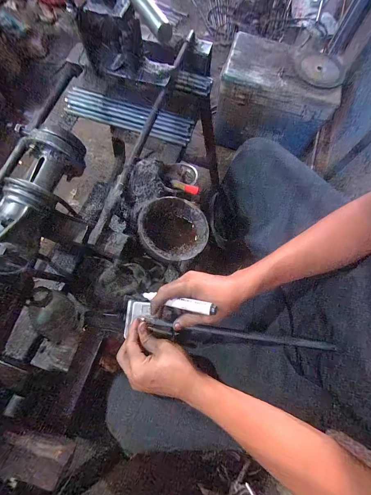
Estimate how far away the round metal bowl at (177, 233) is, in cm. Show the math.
Edge pixels: (137, 229), (209, 229)
Actual size ≈ 13.3 cm
Apparent size = 209 - 137 = 72 px
Focal length ≈ 230 px
Distance from the camera = focal length · actual size / apparent size = 230 · 13.3 / 72 = 42.5 cm
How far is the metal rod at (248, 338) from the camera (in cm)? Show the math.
Edge pixels: (144, 322), (335, 350)
Actual size ≈ 30.8 cm
Apparent size = √((335 - 144)² + (350 - 322)²) = 193 px
Distance from the camera = focal length · actual size / apparent size = 230 · 30.8 / 193 = 36.7 cm
